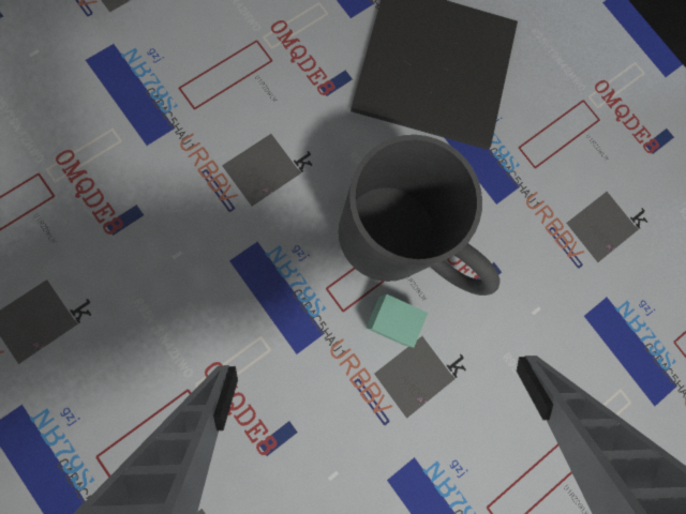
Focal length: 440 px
How far back from the lens is the block at (397, 320)? Measure in cm. Tell me briefly.

Depth: 27.9 cm.

Can you tell me whether the tile at (436, 69) or pixel (470, 187) is closer to the camera? Tell me briefly.

Pixel (470, 187) is closer.

distance camera pixel (638, 256)
Measure in cm. Tell me briefly.

Roughly 33.2 cm.

At what distance from the camera does the mug at (415, 214) appear? Measure in cm. Tell me briefly.

The mug at (415, 214) sits about 31.9 cm away.

What's the depth of pixel (667, 71) in this frame? Measure in cm. Tell me briefly.

It's 35.7 cm away.

